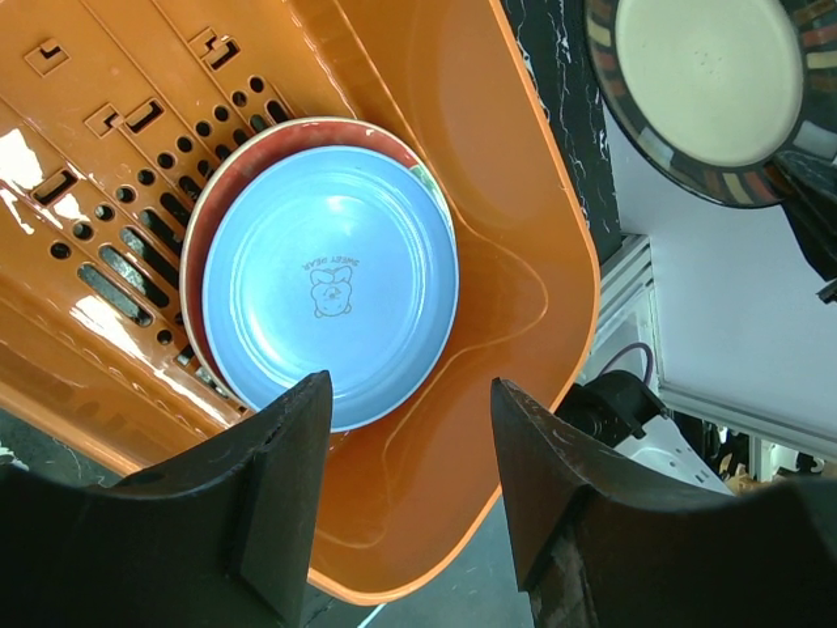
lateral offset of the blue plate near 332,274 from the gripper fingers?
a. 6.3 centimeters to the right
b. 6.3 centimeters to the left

b

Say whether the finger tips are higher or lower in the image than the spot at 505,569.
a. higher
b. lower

a

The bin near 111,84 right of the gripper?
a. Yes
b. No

b

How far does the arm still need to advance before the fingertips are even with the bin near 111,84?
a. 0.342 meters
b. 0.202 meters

b

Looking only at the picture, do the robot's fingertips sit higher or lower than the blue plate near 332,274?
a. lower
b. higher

a

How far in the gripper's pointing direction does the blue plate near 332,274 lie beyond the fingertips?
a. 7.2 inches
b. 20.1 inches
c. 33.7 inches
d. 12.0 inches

a

